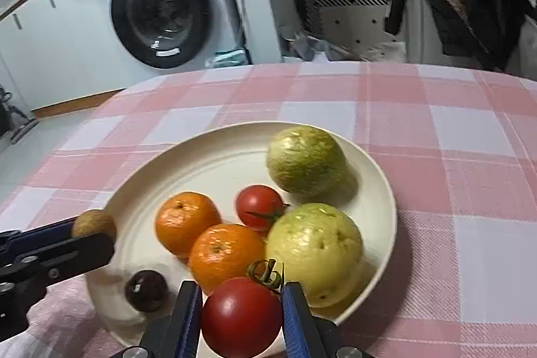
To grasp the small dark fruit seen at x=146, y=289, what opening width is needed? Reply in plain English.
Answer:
It measures about 25 millimeters.
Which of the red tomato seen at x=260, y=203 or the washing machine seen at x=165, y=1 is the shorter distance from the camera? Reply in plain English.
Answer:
The red tomato is closest.
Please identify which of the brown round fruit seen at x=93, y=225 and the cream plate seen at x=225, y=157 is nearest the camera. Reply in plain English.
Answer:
Going with the brown round fruit.
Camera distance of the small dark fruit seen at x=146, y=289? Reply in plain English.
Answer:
179 millimeters or so.
